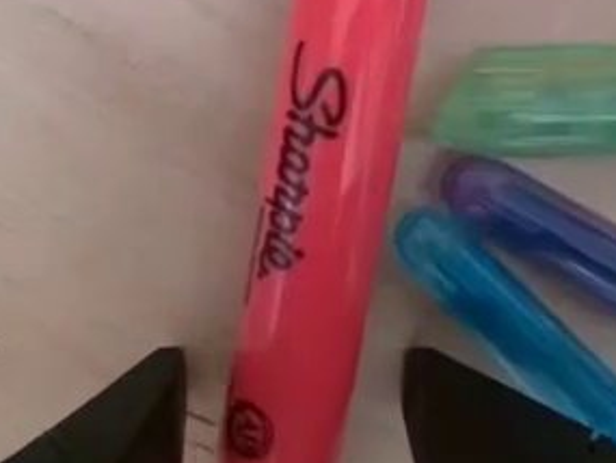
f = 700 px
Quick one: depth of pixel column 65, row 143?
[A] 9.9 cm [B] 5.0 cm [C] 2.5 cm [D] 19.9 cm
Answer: [A]
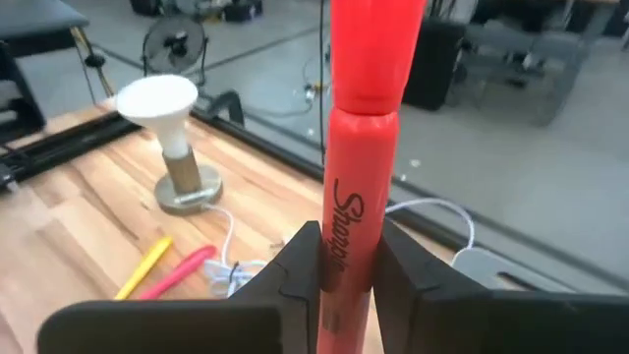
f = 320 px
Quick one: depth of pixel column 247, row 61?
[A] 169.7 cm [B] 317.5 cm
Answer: [B]
